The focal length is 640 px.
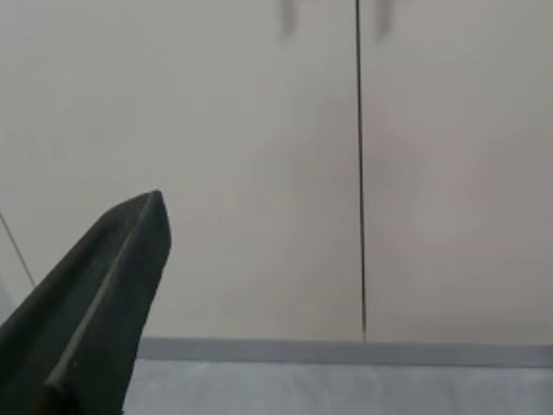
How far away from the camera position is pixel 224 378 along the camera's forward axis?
949 millimetres

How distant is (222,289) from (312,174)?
21.1 centimetres

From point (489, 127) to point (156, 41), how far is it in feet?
1.06

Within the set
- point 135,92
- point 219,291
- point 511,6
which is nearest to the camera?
point 511,6

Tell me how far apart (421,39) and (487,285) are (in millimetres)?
324

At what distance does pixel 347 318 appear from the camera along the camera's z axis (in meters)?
0.80

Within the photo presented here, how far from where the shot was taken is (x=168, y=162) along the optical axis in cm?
68.5

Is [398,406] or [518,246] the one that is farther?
[398,406]

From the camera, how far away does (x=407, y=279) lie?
2.449 feet

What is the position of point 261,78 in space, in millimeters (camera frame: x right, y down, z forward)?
(-11, -120, 608)

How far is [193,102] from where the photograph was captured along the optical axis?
0.64m

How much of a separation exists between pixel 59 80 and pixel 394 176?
0.34 m

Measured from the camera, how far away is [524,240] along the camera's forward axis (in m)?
0.68

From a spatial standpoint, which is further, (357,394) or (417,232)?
(357,394)

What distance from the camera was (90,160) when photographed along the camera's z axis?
0.70 metres

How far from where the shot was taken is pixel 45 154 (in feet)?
2.29

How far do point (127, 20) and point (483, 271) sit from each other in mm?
462

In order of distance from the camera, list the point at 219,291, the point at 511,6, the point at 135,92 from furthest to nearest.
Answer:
the point at 219,291 > the point at 135,92 > the point at 511,6

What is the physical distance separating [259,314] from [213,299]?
6.2 centimetres

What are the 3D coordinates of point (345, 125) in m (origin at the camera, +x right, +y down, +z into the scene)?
(0.070, -0.080, 0.626)

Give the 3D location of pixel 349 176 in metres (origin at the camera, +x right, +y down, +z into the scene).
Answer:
(0.078, -0.032, 0.664)

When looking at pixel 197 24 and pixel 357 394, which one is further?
pixel 357 394

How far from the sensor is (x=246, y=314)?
81.9 centimetres
